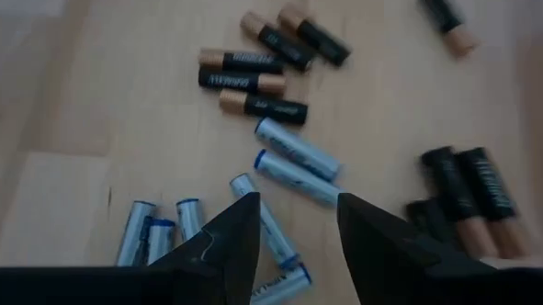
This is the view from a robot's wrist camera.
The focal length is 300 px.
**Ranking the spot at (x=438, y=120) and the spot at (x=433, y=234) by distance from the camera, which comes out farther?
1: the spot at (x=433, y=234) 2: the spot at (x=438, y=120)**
2

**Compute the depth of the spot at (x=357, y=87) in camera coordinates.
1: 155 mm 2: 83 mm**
1

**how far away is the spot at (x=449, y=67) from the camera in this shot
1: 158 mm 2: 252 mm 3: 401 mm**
1

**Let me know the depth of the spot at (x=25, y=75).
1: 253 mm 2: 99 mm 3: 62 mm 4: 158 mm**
4

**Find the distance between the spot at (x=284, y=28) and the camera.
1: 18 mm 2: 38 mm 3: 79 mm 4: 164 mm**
4

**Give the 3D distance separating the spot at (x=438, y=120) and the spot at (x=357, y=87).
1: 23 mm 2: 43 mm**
2

